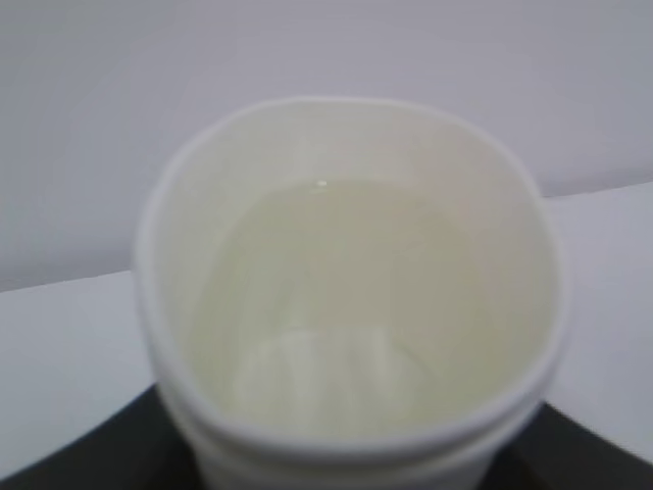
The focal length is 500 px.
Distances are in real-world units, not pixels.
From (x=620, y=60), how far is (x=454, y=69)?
13.1cm

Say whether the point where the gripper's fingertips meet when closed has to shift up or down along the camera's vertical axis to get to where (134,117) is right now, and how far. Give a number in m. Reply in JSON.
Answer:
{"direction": "up", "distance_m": 0.095}

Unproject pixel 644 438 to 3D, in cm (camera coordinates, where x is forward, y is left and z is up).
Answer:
(20.9, -13.2, -8.7)

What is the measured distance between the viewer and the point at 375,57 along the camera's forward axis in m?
0.31

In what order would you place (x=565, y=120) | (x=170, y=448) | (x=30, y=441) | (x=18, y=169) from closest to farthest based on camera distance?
(x=170, y=448) < (x=30, y=441) < (x=18, y=169) < (x=565, y=120)

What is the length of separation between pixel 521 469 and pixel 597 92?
377mm

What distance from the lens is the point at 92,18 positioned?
258 mm

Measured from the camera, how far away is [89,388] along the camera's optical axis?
235 millimetres

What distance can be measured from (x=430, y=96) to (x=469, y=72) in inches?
1.17

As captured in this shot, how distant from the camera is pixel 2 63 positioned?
0.849ft

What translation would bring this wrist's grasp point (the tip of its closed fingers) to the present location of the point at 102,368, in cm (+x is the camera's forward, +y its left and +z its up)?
(12.5, 11.1, -3.6)

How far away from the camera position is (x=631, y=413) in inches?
8.67

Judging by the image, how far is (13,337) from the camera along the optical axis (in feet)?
0.87

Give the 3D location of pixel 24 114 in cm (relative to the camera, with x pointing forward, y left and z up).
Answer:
(27.5, 16.4, 6.2)

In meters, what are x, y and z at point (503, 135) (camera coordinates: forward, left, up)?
(0.369, -0.129, 0.068)

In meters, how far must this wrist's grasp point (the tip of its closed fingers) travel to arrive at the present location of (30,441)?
0.16

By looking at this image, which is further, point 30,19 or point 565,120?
point 565,120

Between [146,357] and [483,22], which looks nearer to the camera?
[146,357]

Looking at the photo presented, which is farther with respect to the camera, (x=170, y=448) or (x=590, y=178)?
(x=590, y=178)

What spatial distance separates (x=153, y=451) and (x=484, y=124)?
33.7 cm

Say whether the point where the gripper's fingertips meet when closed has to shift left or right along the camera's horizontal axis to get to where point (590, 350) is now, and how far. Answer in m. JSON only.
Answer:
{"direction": "right", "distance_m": 0.130}

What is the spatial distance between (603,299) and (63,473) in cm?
29.6

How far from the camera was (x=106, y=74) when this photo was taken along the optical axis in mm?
275

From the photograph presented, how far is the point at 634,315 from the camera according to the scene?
27.7cm

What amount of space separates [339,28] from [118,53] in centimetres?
12.3

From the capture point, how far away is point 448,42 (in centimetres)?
31.8

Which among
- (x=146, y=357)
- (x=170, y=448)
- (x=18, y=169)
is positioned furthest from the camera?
(x=18, y=169)
